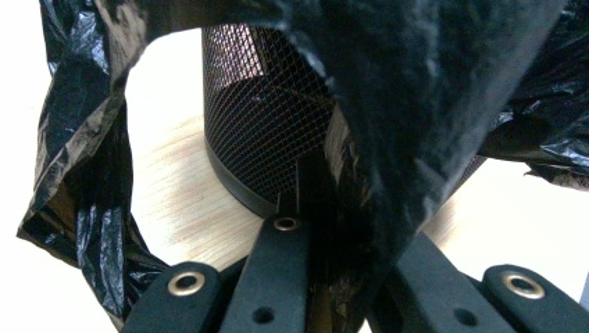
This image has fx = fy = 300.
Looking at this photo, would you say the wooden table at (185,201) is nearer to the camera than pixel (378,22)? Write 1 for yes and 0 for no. 0
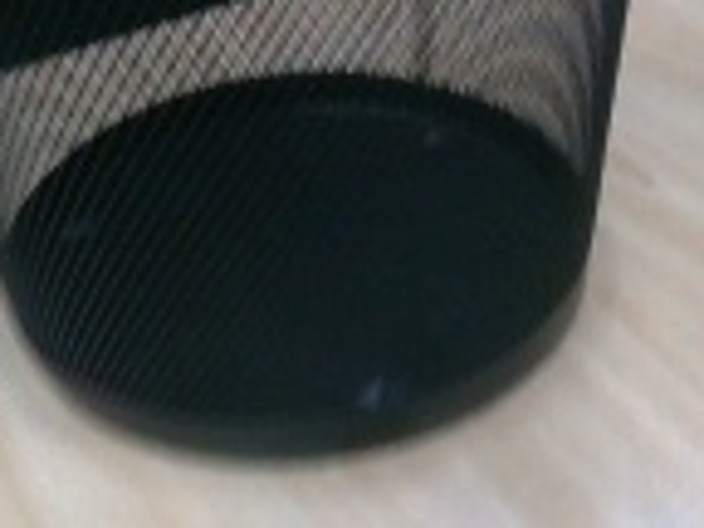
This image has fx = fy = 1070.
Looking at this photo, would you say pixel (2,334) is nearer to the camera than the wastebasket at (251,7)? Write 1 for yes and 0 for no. 0
